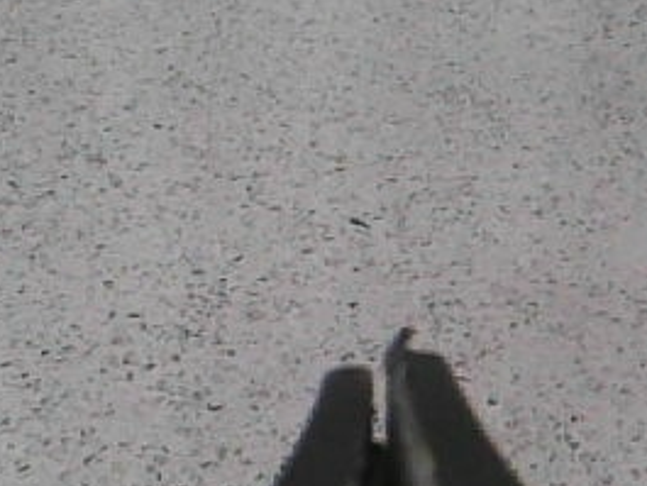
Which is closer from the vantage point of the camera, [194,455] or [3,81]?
[194,455]

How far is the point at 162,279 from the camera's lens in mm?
343

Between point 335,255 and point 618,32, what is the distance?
0.522ft

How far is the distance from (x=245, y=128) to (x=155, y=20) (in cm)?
7.3

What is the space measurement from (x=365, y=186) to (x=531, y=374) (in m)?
0.09

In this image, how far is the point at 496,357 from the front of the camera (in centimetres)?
32.4

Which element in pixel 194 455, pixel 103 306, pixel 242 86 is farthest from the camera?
pixel 242 86

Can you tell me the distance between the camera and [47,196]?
368 millimetres

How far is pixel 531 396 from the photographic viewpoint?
0.32 m

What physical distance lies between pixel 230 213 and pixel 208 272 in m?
0.03

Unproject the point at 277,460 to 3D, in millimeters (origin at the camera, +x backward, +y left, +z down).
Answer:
(-300, 11, 52)

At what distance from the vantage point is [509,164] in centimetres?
38.2

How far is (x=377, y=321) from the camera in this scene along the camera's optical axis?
1.092 ft

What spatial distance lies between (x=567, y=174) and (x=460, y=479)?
29.7cm

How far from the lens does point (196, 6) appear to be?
0.45 meters

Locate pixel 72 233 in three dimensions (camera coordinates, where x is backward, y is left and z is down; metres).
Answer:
(-0.356, 0.073, -0.003)

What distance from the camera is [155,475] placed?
11.68 inches

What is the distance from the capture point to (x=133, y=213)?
0.36 metres

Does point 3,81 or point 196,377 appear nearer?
point 196,377

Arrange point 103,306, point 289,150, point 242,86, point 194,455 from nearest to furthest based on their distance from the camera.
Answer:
point 194,455 < point 103,306 < point 289,150 < point 242,86

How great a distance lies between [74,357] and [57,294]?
2.4cm

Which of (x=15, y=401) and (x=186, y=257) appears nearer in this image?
(x=15, y=401)

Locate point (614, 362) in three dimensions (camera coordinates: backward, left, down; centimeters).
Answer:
(-32.3, -7.7, 3.2)
